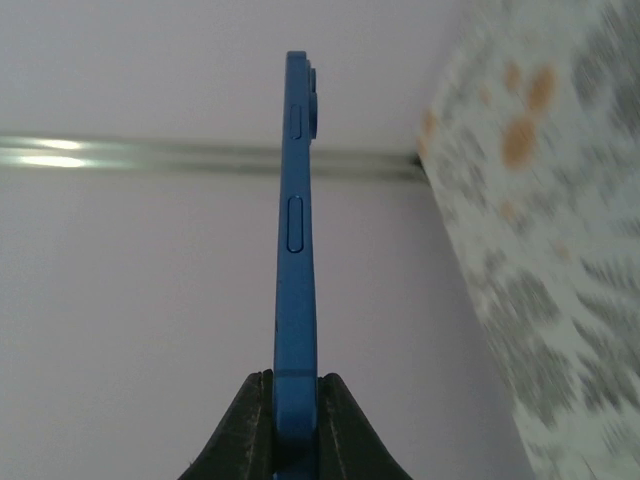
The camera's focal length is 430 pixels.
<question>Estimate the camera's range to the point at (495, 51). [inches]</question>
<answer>15 inches</answer>
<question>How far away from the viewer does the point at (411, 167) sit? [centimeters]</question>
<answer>56 centimeters</answer>
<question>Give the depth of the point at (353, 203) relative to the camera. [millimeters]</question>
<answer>520 millimeters</answer>
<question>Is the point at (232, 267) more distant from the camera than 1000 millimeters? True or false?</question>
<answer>false</answer>
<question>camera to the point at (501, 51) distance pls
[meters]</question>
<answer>0.37 meters</answer>
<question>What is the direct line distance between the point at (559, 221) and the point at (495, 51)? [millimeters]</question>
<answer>165 millimeters</answer>
